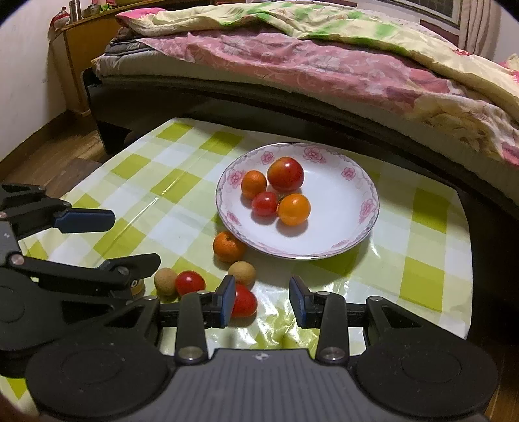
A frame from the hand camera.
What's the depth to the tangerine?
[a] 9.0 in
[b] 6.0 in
a
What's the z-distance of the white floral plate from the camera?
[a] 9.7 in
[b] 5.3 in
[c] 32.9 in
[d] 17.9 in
a
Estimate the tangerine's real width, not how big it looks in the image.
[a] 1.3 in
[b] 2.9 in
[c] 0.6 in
a
